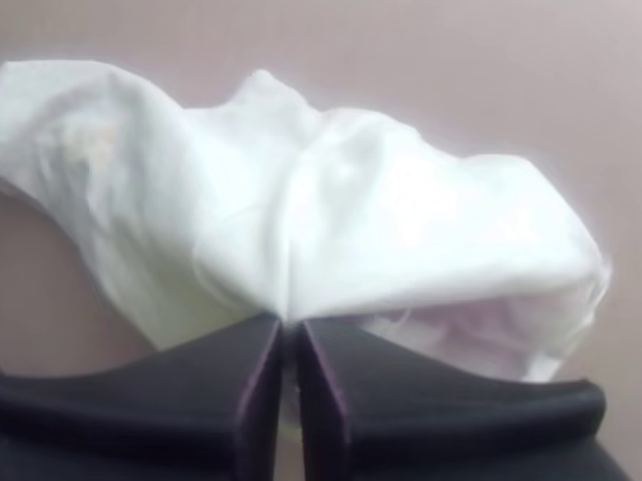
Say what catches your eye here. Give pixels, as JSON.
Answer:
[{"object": "shirt", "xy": [218, 181]}]

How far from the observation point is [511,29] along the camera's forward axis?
0.787ft

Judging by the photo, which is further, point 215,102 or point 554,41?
point 215,102

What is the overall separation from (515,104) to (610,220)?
0.307 feet

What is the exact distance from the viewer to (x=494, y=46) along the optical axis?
0.243 metres

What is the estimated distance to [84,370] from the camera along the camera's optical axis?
328mm

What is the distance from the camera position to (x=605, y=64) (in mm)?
223

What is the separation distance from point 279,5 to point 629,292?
306mm

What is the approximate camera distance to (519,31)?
238 mm

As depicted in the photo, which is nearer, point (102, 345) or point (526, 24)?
point (526, 24)

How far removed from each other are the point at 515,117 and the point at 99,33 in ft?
1.142

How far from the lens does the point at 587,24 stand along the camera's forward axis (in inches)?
8.85

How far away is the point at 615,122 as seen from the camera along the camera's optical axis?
0.223 metres

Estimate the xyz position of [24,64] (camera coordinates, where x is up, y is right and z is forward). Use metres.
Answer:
(0.148, -0.254, 0.291)

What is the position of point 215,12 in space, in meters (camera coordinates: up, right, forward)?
(0.174, -0.079, 0.295)

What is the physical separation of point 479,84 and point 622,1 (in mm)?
135

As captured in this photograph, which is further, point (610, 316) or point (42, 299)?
point (42, 299)

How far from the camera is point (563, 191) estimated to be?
23.4 cm
